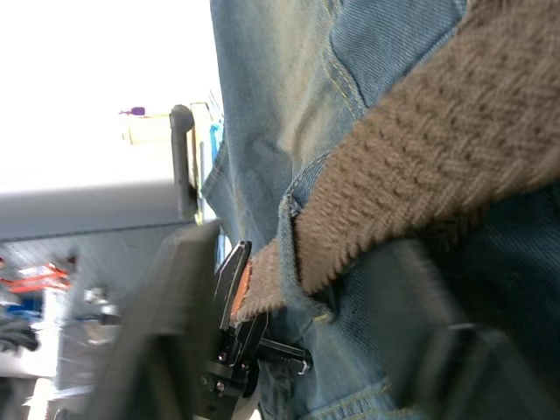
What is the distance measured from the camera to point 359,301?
10.0cm

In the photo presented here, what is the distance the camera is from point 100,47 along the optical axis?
676mm

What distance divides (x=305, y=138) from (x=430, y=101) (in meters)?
0.12

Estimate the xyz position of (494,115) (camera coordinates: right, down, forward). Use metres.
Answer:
(0.039, -0.017, 0.061)

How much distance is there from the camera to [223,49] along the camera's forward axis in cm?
28.4

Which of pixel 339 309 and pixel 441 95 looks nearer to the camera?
pixel 441 95

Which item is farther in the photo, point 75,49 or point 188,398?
point 75,49

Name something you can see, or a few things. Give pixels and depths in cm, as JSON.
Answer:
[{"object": "woven strap", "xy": [419, 149], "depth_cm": 6.4}]

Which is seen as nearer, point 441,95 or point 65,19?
point 441,95

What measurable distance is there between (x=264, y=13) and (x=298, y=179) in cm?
16.6

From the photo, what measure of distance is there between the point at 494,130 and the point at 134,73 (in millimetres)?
808

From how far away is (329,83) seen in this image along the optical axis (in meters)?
0.15

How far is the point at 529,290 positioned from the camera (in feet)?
0.25

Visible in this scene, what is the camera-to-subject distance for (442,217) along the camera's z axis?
0.07m

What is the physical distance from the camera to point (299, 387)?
22.3 centimetres

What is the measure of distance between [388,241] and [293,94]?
163 mm

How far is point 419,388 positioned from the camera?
0.211ft

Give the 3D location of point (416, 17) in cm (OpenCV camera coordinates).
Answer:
(3.6, -4.9, 8.8)
